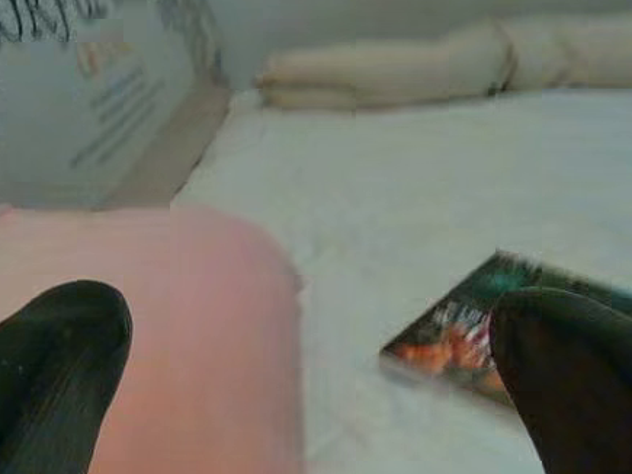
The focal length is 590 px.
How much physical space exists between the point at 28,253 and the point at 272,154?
2.109 ft

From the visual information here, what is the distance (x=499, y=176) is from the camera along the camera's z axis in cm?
85.4

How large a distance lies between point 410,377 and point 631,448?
0.407 m

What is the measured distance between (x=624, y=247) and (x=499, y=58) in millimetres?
653

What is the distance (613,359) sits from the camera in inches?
2.99

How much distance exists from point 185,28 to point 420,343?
915mm

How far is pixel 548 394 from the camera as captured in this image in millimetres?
89

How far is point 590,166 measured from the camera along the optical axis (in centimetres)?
86.8

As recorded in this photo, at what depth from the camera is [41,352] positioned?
7.0 cm

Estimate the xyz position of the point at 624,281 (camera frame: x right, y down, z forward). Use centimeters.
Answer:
(29.0, 4.2, 58.9)

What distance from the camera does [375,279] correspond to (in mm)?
614

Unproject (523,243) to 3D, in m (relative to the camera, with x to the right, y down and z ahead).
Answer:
(0.224, 0.007, 0.669)

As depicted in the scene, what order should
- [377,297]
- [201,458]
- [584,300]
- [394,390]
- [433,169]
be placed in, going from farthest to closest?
[433,169] > [377,297] > [394,390] > [201,458] > [584,300]

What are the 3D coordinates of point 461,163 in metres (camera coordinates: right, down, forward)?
(0.210, -0.107, 0.896)

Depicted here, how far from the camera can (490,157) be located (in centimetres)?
90.7

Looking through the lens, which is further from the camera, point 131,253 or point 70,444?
point 131,253

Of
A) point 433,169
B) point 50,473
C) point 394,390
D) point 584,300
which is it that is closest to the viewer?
point 50,473

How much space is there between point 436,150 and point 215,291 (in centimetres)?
64.8

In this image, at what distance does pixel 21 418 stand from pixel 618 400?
0.069 meters

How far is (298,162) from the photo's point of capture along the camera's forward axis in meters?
0.942

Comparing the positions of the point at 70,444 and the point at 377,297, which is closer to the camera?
the point at 70,444

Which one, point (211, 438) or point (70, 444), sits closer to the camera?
point (70, 444)

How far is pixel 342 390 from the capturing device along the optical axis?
1.510ft
